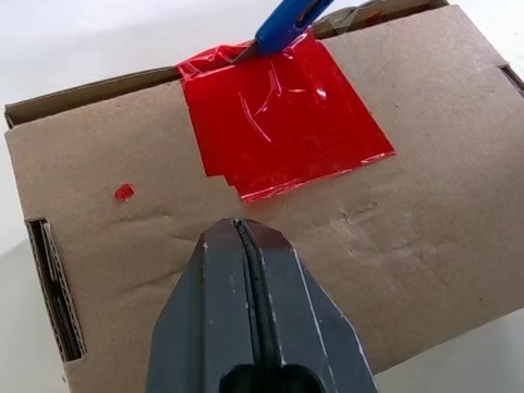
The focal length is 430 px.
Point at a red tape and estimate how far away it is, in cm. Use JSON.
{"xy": [280, 120], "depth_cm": 11.8}
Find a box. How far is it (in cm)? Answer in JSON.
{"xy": [430, 242], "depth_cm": 10.7}
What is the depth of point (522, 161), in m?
0.12
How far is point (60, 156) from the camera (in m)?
0.11
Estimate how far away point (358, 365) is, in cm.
6.0
